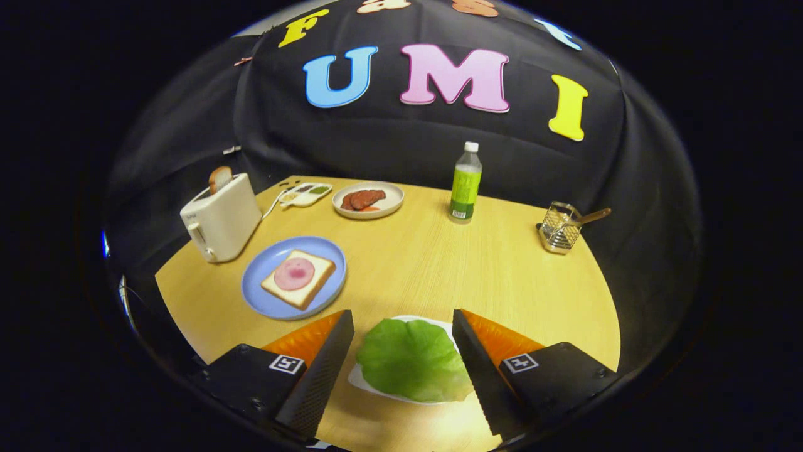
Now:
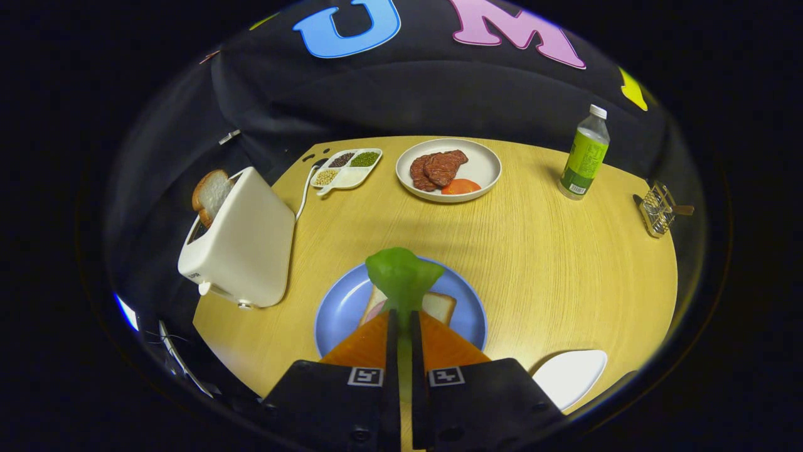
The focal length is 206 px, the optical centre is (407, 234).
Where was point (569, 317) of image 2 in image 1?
[423, 294]
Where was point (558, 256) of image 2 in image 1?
[424, 254]
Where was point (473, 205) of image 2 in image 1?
[374, 222]
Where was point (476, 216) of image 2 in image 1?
[372, 228]
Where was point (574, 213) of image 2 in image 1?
[454, 232]
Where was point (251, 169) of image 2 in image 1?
[246, 174]
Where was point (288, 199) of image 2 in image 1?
[261, 207]
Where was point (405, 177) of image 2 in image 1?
[338, 201]
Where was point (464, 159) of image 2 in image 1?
[382, 196]
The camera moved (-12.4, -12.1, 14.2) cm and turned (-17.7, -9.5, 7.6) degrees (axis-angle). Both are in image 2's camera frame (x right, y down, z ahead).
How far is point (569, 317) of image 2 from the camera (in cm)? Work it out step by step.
In image 1: (423, 294)
Lens distortion: too large to triangulate
Depth ~ 18.3 cm
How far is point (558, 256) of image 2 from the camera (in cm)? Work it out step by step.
In image 1: (424, 254)
Lens distortion: too large to triangulate
Depth ~ 23.9 cm
